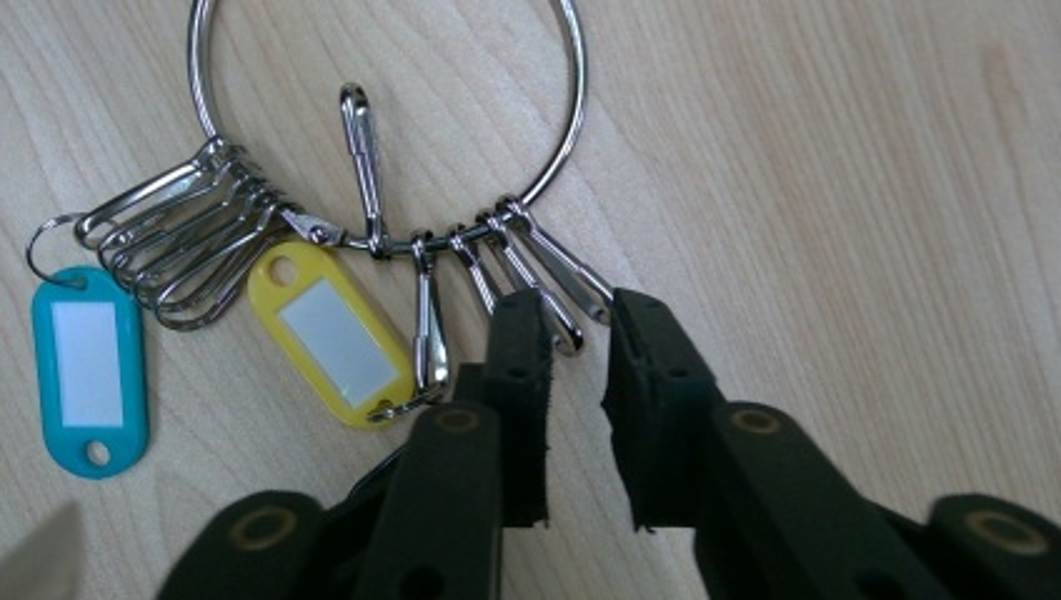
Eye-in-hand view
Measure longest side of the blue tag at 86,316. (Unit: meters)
~0.046 m
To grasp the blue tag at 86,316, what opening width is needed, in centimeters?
~2.2 cm
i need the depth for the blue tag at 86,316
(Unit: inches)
~4.6 in
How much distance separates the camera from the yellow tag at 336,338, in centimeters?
~12.3 cm
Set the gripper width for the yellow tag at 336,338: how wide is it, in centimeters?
~2.1 cm
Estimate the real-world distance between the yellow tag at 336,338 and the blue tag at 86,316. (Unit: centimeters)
~5.3 cm
